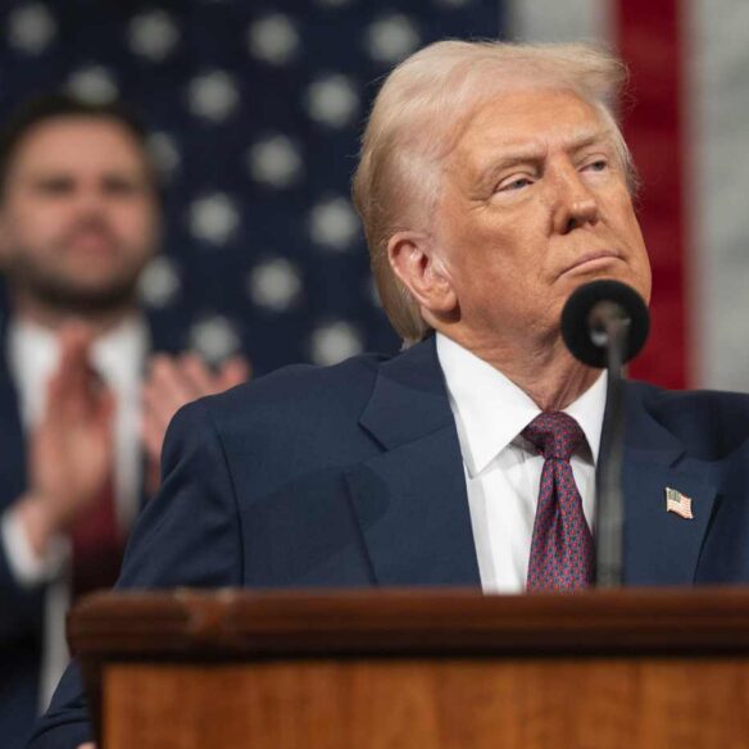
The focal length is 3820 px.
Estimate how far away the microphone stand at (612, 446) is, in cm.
352.7
